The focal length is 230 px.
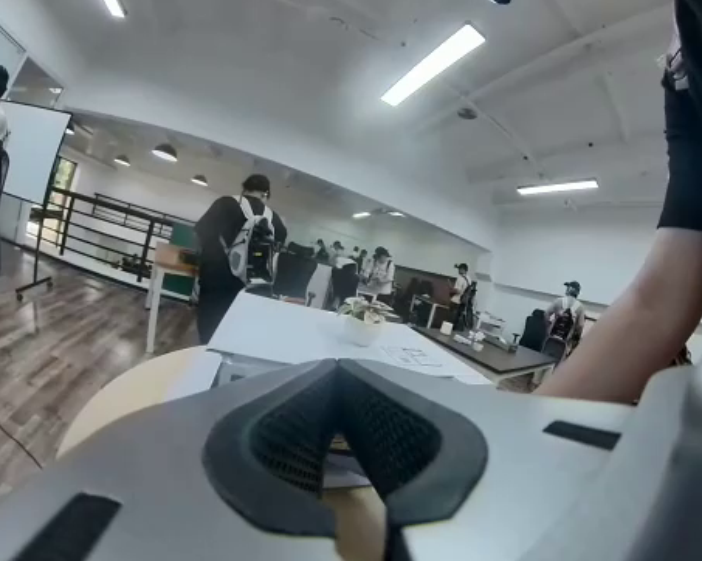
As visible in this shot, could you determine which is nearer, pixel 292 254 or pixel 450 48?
pixel 450 48

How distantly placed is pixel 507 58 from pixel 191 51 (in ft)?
13.609

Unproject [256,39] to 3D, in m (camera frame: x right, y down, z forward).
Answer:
(-1.264, -3.232, 2.028)

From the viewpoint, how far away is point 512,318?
447.7 cm

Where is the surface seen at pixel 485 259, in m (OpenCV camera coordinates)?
(3.139, -0.418, 5.064)

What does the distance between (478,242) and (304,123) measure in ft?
13.653

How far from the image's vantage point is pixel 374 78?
2485 mm

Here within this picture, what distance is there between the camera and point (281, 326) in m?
0.405

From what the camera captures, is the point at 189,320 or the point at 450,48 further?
the point at 189,320

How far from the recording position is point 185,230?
241.6 cm

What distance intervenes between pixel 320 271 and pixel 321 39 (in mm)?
3090

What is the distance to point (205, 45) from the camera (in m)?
2.042

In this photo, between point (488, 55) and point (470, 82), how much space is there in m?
0.480

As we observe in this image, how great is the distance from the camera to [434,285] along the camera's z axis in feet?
19.042

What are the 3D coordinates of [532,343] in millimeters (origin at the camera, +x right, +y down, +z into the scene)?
(3238, 1212, 3666)

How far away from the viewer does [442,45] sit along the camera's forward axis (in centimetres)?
117.0

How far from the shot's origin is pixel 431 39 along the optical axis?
5.574 feet

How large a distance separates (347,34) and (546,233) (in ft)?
16.188

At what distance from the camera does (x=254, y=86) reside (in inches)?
97.50

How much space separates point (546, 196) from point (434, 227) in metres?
2.531

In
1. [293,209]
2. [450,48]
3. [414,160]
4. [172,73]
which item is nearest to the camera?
[450,48]

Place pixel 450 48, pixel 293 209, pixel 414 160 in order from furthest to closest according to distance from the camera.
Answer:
pixel 293 209 → pixel 414 160 → pixel 450 48

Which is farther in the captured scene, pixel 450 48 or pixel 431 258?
pixel 431 258
